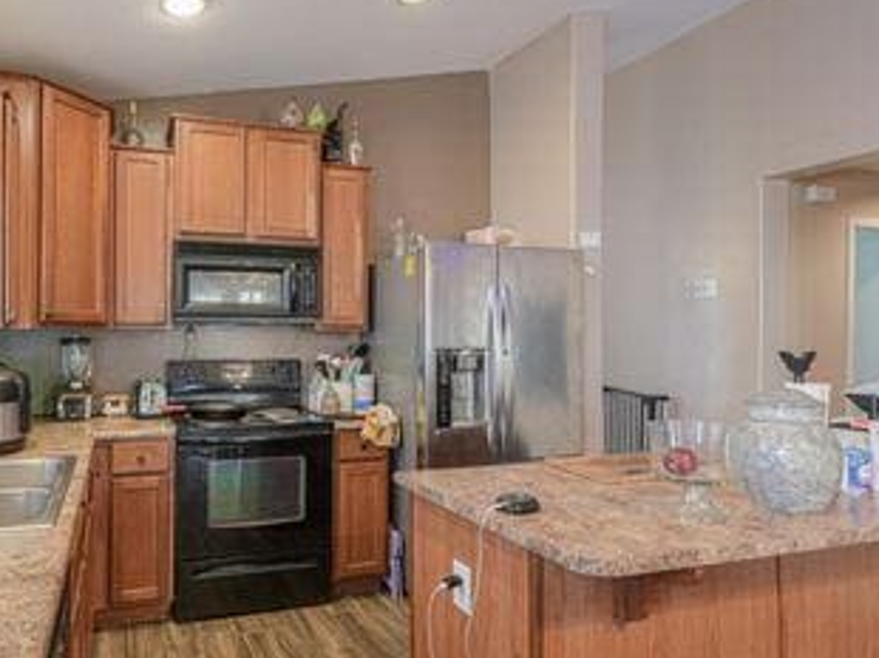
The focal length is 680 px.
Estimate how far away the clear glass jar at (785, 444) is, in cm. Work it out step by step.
Opposite edges: (785, 389), (785, 514)
Actual size ≈ 29.8 cm
Apparent size = 514 - 389 = 125 px
Depth = focal length · actual size / apparent size = 680 · 29.8 / 125 = 162.1 cm
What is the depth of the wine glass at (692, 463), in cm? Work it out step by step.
Opposite edges: (687, 418), (687, 521)
Actual size ≈ 27.3 cm
Apparent size = 521 - 418 = 103 px
Depth = focal length · actual size / apparent size = 680 · 27.3 / 103 = 180.2 cm
